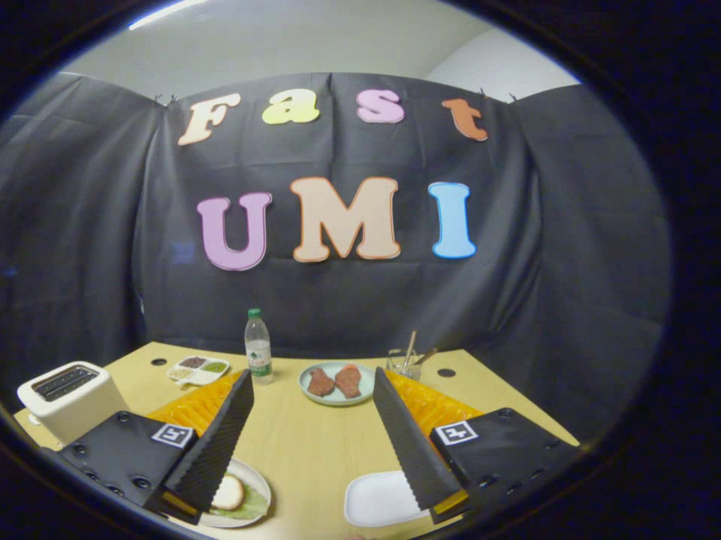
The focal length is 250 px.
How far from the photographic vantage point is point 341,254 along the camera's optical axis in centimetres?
83.0

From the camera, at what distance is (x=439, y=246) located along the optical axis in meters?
0.858

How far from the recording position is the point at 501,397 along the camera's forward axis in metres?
0.476

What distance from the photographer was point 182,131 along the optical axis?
0.726 m

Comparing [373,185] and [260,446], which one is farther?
[373,185]

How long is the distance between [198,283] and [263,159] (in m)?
0.601

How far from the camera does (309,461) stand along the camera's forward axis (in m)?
0.282

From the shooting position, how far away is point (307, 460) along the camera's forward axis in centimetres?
28.6

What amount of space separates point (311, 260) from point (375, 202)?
32.3cm

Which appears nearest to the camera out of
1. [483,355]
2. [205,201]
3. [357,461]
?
[357,461]

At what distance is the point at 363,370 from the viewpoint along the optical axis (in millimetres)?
634

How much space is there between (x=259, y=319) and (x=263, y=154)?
0.695 meters

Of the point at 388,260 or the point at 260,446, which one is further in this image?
the point at 388,260

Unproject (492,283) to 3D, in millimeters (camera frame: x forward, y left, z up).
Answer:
(845, -506, -51)

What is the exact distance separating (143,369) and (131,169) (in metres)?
0.962

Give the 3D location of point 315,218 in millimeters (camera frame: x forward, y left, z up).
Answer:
(814, 148, 202)

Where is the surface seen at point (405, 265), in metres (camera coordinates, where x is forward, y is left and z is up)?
(0.852, -0.160, 0.017)

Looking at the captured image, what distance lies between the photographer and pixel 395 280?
850 mm

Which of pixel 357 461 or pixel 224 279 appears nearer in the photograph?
pixel 357 461

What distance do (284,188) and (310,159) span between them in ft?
0.523

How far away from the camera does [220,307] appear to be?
807 millimetres

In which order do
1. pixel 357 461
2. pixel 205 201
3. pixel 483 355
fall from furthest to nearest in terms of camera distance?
pixel 483 355, pixel 205 201, pixel 357 461

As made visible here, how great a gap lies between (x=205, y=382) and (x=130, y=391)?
228mm
